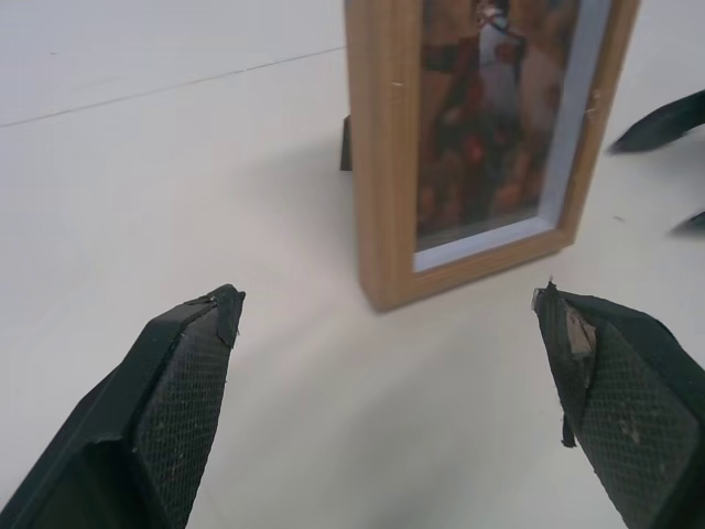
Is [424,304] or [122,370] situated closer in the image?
[122,370]

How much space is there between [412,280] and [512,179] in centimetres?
6.3

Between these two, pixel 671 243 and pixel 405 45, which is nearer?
pixel 405 45

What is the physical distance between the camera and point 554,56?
0.547ft

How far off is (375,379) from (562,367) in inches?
3.35

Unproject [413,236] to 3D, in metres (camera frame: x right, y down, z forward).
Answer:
(0.025, -0.012, 0.175)

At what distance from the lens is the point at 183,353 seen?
7.2 centimetres

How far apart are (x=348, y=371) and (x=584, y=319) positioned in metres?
0.102

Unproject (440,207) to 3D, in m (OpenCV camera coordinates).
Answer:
(0.035, -0.024, 0.176)

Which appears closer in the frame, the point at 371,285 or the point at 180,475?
the point at 180,475

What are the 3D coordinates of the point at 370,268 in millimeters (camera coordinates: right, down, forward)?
(8, 1, 182)

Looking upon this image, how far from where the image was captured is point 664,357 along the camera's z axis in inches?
2.58

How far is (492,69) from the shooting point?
0.520 ft

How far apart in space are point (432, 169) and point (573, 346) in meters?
0.098

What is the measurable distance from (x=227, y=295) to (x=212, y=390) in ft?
0.069

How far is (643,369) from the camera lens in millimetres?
65

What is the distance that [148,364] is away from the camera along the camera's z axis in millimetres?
66

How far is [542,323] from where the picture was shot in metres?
0.099

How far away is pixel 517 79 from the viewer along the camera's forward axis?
166 mm

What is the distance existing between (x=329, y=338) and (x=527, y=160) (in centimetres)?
11.4

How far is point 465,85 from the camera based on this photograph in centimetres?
15.5

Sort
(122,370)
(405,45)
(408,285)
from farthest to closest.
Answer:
(408,285)
(405,45)
(122,370)

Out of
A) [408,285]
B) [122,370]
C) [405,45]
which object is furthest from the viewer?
[408,285]
